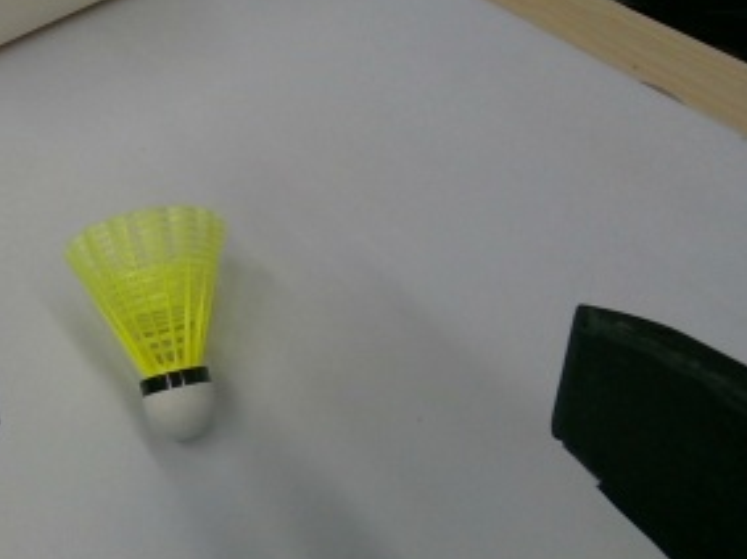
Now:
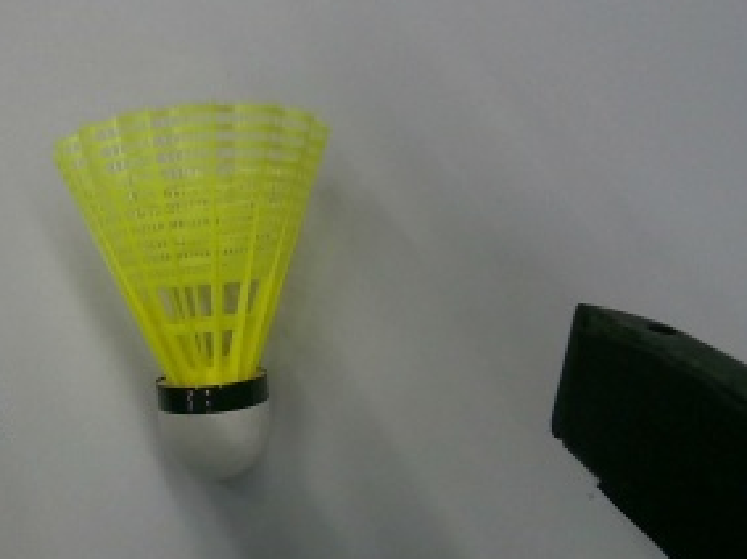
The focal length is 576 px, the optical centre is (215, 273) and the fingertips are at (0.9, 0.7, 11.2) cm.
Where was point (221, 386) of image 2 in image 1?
[180, 370]
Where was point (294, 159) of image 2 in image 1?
[204, 236]
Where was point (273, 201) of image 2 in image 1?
[196, 259]
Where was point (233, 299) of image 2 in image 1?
[181, 317]
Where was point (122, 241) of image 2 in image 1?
[112, 291]
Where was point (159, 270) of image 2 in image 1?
[136, 305]
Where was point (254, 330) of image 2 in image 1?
[196, 335]
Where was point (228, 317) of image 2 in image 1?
[179, 329]
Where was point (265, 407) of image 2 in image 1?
[211, 386]
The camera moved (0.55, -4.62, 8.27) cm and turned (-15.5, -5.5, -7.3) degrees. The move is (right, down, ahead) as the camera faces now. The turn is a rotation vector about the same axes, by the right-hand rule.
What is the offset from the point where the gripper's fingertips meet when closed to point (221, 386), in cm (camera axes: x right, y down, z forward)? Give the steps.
Same point in image 1: (180, 370)
Lens distortion: small
Corrected for the turn = (180, 370) rotated by (15.5, 5.5, 7.3) degrees = (234, 212)
Disparity in y = 212 - 386 = -174 px
Pixels from centre = 212 - 273 = -61 px
Depth = (focal length × move down - pixels from centre × move ahead) / disparity = (576 × (-4.62) - (-61) × 8.27) / (-174) = (-2661.12 - (-504.47)) / (-174) = -2156.65 / (-174) = 12.4 cm
Right of the camera = (x - centre x) × depth / focal length = (221 - 215) × 12.4 / 576 = 0.1 cm
Down from the camera = (y - centre y) × depth / focal length = (386 - 273) × 12.4 / 576 = 2.4 cm
Offset = (right, down, depth) - fingertips = (0.1, 2.4, 12.4) - (0.9, 0.7, 11.2) = (-0.8, 1.7, 1.2) cm
Between the fingers? no
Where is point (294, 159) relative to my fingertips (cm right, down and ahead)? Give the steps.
Same point in image 1: (204, 236)
Lens distortion: small
Corrected for the turn = (204, 236) rotated by (15.5, 5.5, 7.3) degrees = (276, 75)
Disparity in y = 75 - 159 = -84 px
Pixels from centre = 75 - 273 = -198 px
Depth = (focal length × move down - pixels from centre × move ahead) / disparity = (576 × (-4.62) - (-198) × 8.27) / (-84) = (-2661.12 - (-1637.46)) / (-84) = -1023.66 / (-84) = 12.2 cm
Right of the camera = (x - centre x) × depth / focal length = (294 - 215) × 12.2 / 576 = 1.7 cm
Down from the camera = (y - centre y) × depth / focal length = (159 - 273) × 12.2 / 576 = -2.4 cm
Offset = (right, down, depth) - fingertips = (1.7, -2.4, 12.2) - (0.9, 0.7, 11.2) = (0.8, -3.1, 1.0) cm
Between the fingers? no
